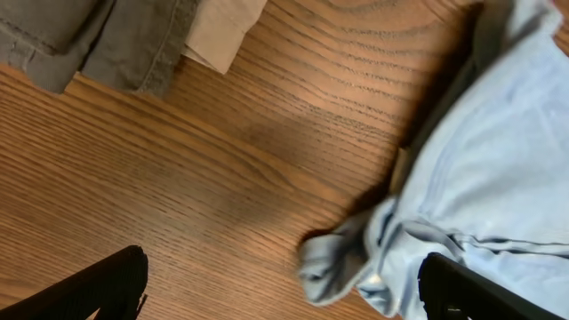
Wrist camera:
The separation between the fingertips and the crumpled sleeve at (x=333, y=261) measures five inches.
